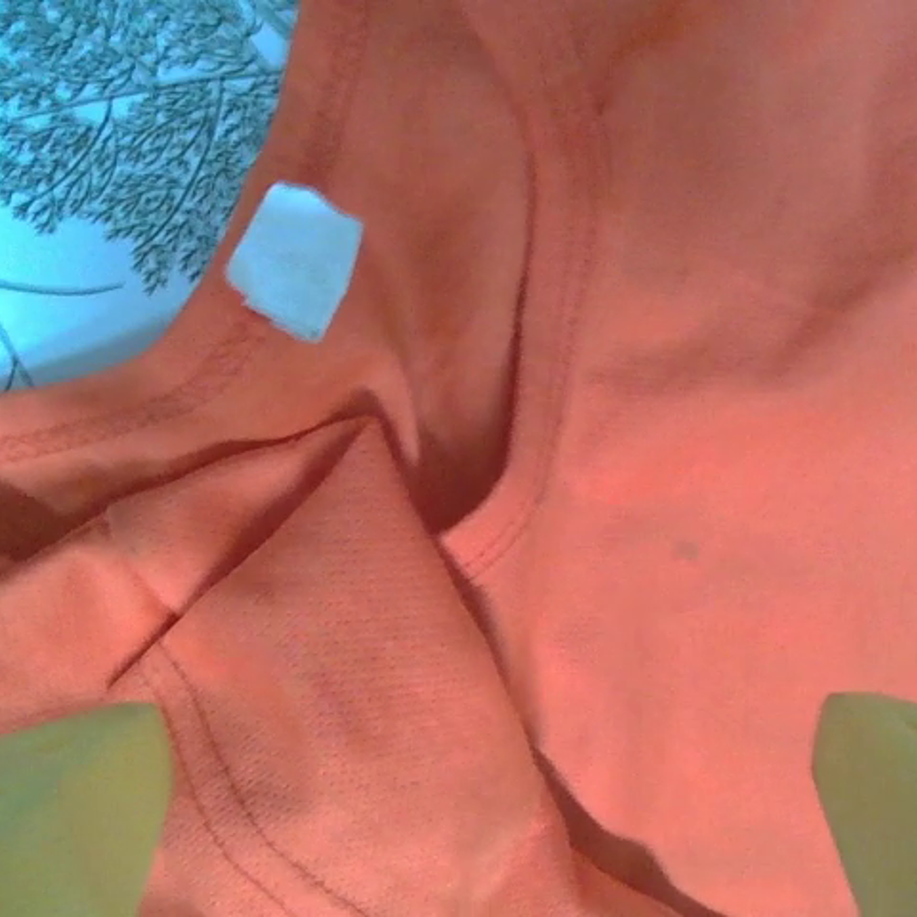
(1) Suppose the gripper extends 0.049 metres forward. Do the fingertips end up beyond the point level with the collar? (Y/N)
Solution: N
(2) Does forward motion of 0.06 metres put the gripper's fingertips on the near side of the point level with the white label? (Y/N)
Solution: Y
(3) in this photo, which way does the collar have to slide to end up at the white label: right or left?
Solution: left
